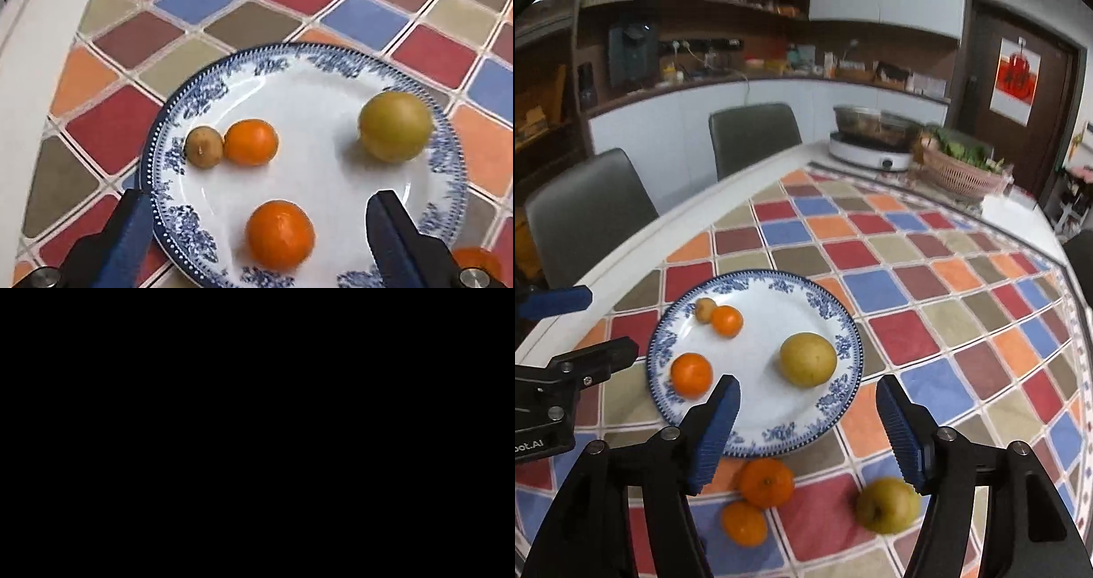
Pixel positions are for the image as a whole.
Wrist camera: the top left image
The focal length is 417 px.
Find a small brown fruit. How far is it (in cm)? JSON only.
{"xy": [204, 146], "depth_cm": 26.1}
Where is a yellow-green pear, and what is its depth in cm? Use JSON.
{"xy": [394, 126], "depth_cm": 24.7}
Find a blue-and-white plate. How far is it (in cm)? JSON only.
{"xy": [197, 92], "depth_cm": 30.8}
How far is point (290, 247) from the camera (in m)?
0.21
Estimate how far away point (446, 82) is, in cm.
32.7
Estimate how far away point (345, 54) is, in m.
0.33
